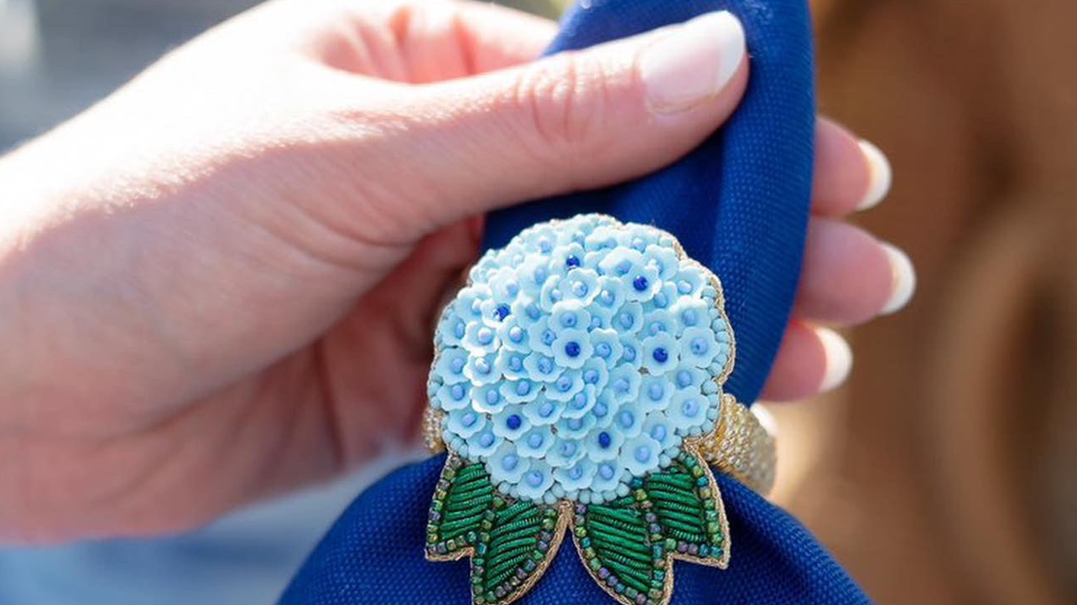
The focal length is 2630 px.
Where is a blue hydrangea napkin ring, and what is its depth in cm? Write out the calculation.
Location: (587, 412)
Edges: (587, 571), (598, 214)
Size in pixels = √((598 − 587)² + (571 − 214)²) = 357 px
Real size ≈ 5.2 cm
Depth = focal length × real size / size in pixels = 2630 × 5.2 / 357 = 38.3 cm
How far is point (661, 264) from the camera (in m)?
0.38
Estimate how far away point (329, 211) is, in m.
0.43
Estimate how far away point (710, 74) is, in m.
0.40
